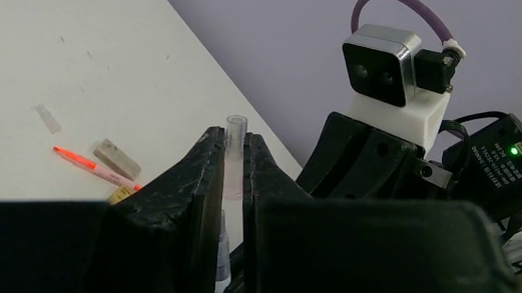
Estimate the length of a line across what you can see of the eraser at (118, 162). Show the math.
True size ≈ 5.6 cm
Edges: (97, 144), (136, 177)
Size in the image = √((136 − 97)² + (177 − 144)²) = 51 px
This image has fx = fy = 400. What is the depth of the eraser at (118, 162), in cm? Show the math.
Depth = focal length × true size ÷ size in the image = 400 × 5.6 ÷ 51 = 43.9 cm
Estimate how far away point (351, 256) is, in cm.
3.2
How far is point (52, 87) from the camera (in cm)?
43.7
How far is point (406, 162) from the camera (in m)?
0.214
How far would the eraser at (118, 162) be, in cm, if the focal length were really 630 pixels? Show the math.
Depth = focal length × true size ÷ size in the image = 630 × 5.6 ÷ 51 = 69.2 cm
